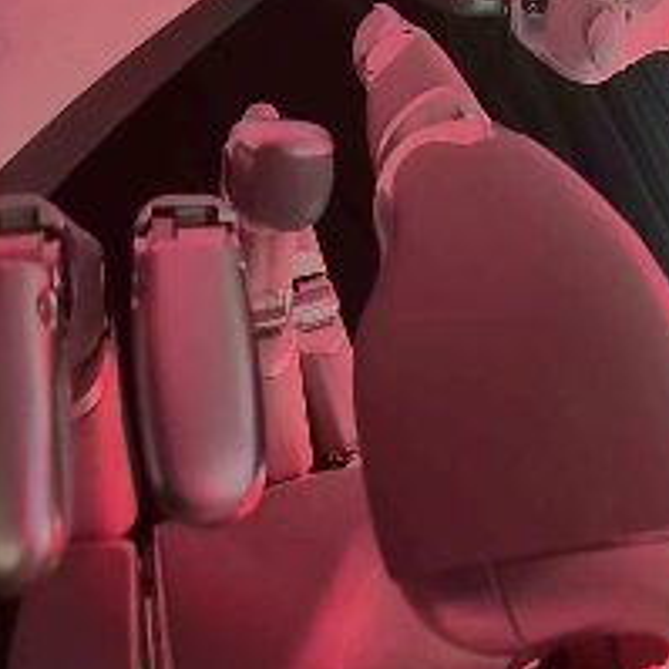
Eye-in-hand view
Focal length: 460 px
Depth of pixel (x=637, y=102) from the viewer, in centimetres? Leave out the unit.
148.1

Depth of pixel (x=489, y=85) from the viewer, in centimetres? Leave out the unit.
96.2

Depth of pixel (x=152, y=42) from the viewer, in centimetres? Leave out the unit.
26.9

